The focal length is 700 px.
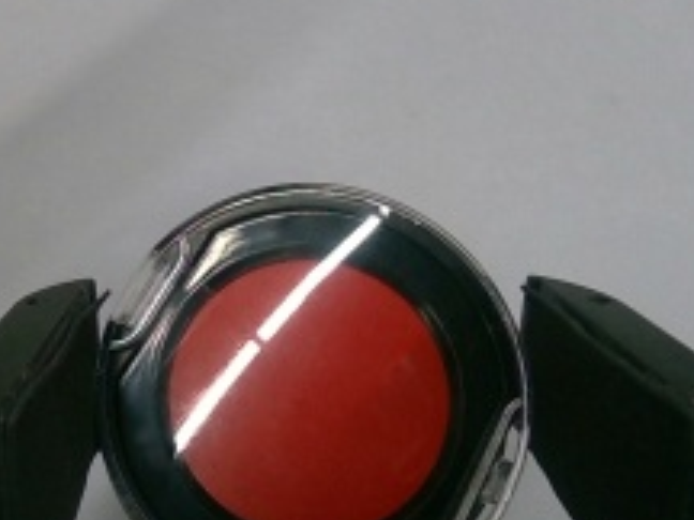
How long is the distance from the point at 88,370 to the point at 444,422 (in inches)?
1.74

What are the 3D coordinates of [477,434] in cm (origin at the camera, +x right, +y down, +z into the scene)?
(1.5, 2.1, 8.7)

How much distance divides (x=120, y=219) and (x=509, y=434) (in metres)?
0.10

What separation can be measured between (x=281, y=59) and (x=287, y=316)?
0.12 meters

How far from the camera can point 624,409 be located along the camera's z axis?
7.9 cm

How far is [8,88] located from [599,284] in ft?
0.49

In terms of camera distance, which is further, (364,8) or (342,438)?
(364,8)

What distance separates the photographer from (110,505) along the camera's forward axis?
12.5cm

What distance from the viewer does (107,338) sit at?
0.08m

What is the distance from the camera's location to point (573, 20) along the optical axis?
0.21 metres

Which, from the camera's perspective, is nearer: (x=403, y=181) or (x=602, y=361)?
(x=602, y=361)

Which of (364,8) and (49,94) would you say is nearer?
(49,94)

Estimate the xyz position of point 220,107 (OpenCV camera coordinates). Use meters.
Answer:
(-0.032, -0.039, 0.175)

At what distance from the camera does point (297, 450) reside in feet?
0.27

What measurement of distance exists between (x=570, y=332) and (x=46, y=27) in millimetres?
156

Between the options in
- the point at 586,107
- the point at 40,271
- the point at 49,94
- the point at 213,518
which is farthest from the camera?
the point at 586,107

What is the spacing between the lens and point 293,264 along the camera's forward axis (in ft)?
0.30

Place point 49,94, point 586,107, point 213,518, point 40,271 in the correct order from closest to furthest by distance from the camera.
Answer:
point 213,518, point 40,271, point 49,94, point 586,107

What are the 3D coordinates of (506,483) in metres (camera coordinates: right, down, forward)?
(0.019, 0.027, 0.086)

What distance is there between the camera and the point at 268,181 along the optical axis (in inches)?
6.58

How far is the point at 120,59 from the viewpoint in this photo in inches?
6.98

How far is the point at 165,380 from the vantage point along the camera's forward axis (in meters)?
0.08

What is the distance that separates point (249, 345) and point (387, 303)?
0.02 metres
